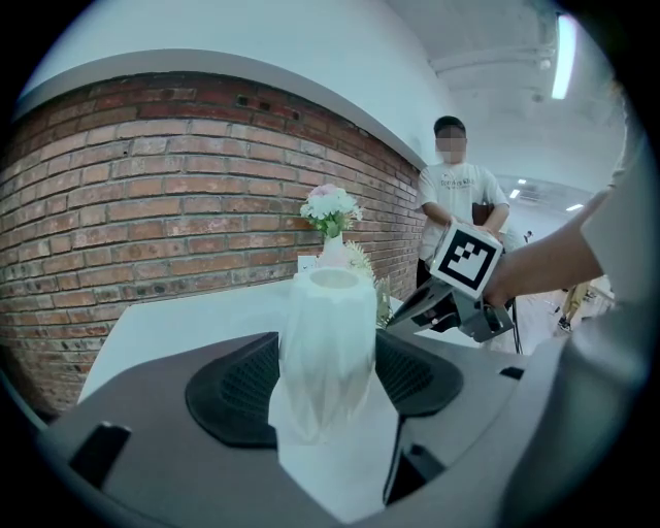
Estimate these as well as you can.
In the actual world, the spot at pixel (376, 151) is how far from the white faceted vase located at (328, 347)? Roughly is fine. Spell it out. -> nine hundred forty millimetres
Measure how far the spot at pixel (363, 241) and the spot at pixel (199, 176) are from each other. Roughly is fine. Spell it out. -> seven hundred forty millimetres
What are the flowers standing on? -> A white table
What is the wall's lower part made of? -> It seems to be made of reddish-brown bricks.
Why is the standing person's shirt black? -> The standing person's shirt is actually white, with some dark lettering on the chest.
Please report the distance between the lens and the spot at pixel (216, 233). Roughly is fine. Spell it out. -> four hundred two millimetres
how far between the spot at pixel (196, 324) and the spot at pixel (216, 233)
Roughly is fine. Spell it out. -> two hundred sixty millimetres
